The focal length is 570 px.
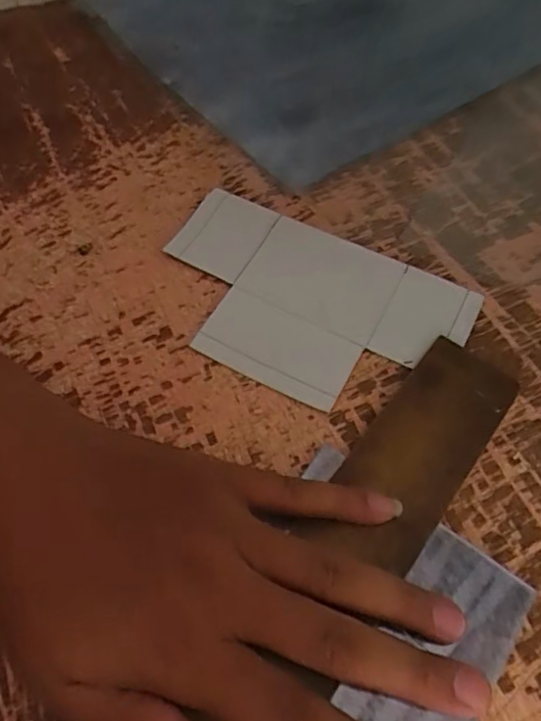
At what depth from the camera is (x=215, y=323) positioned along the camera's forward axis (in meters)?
0.30

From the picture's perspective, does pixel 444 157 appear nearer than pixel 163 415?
No

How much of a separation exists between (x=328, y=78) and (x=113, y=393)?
10.90 inches

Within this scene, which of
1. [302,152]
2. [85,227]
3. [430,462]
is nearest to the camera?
[430,462]

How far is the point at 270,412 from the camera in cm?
27.2

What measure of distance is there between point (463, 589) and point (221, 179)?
0.869 ft

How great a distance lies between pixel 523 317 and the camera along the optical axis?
1.037ft

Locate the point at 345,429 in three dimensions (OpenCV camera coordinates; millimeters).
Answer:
(36, 33, 270)

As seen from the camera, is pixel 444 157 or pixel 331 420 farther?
pixel 444 157

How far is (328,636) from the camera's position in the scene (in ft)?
0.64

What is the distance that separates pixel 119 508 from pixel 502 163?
13.30 inches

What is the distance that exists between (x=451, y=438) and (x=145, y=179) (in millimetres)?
238

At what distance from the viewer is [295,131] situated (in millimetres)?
376

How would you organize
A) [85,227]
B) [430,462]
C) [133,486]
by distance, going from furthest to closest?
[85,227], [430,462], [133,486]

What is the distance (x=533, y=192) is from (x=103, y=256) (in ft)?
0.91

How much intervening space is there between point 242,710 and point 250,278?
203 millimetres

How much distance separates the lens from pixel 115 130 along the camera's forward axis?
14.87 inches

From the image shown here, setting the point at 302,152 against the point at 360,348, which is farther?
the point at 302,152

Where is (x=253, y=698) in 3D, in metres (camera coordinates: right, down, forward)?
(-0.006, 0.112, 0.188)

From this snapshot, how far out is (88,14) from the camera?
0.44 metres

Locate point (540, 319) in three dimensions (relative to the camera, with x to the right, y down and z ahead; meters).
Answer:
(0.150, -0.023, 0.316)

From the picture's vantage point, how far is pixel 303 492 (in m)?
0.23

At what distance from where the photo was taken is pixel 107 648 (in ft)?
0.60
